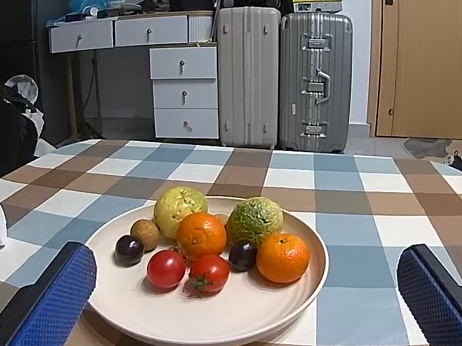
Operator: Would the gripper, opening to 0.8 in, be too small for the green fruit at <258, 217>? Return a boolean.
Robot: True
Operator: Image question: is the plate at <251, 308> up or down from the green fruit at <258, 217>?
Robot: Down.
